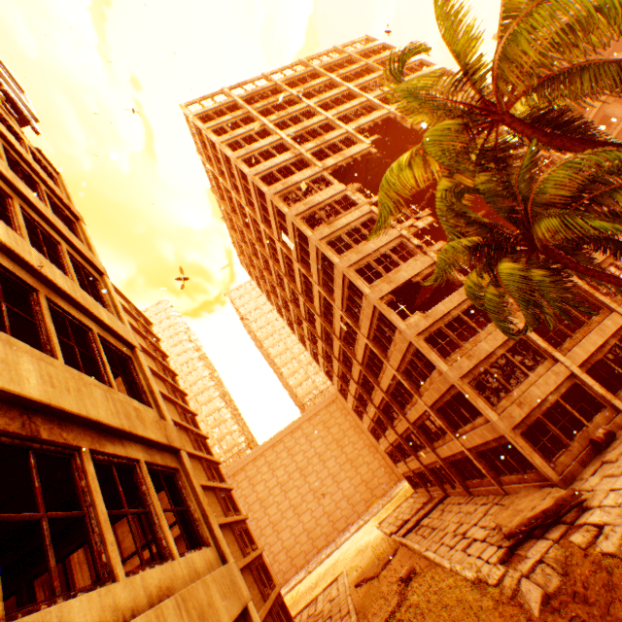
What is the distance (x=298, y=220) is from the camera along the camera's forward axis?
22.1m

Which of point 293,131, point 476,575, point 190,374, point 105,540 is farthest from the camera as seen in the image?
point 190,374

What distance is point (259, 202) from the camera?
27125 mm

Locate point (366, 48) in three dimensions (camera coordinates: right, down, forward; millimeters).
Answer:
(6542, -30775, 36406)

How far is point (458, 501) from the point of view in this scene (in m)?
22.2

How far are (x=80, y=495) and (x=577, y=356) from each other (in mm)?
20368

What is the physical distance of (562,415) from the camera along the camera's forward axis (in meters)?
20.3

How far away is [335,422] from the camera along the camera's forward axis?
5797 centimetres

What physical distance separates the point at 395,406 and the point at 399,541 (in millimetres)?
10327

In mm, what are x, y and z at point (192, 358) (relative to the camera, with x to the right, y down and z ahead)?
(-29094, 11613, 76625)

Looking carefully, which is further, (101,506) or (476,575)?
(476,575)

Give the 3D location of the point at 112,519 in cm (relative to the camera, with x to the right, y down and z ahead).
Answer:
(-393, 412, 615)

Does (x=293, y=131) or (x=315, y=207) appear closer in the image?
(x=315, y=207)

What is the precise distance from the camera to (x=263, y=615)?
20.3 metres

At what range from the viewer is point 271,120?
96.0 ft

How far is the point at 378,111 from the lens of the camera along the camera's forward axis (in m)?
29.3

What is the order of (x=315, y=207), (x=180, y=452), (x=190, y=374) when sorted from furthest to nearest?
(x=190, y=374) > (x=315, y=207) > (x=180, y=452)

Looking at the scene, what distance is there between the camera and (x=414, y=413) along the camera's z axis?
22328 mm

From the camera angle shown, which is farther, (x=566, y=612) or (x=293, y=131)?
(x=293, y=131)

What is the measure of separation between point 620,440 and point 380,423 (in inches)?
819

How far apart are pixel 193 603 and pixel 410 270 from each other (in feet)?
59.8

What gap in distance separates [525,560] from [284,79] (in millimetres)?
41898

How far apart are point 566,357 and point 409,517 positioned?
22047 mm
